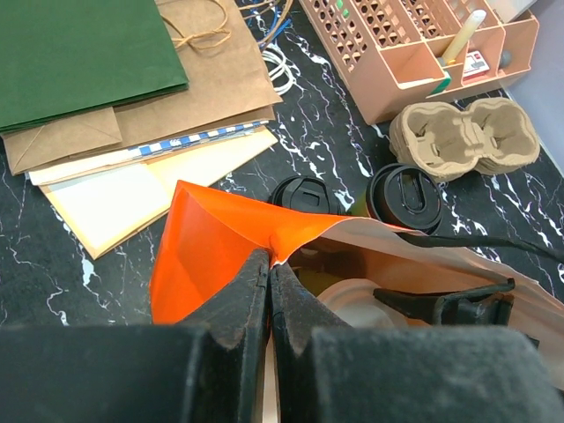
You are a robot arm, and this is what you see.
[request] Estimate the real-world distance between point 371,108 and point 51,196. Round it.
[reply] Approx. 43 cm
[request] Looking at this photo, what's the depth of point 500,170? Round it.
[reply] Approx. 54 cm
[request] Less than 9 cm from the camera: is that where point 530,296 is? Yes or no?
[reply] No
